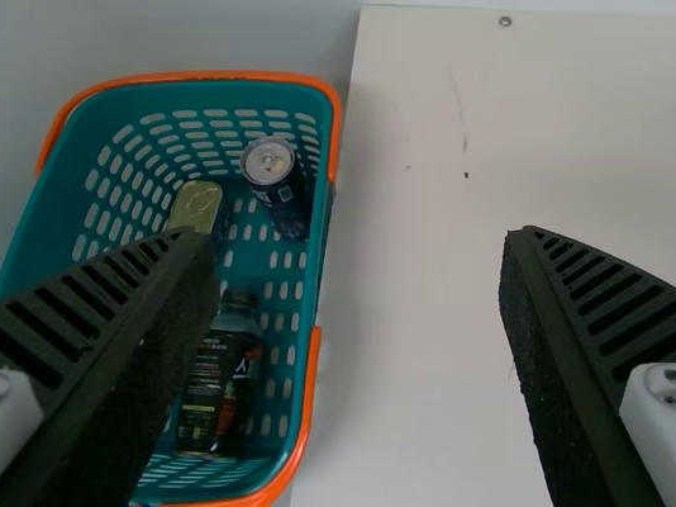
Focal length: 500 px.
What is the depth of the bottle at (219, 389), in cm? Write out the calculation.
Actual size ≈ 16.1 cm
Edge pixels: (206, 456), (239, 291)
Size in the image = √((239 - 206)² + (456 - 291)²) = 168 px
Depth = focal length · actual size / size in the image = 500 · 16.1 / 168 = 47.9 cm
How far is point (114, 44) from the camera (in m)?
0.629
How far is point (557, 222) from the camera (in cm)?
46.4
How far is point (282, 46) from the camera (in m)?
0.666
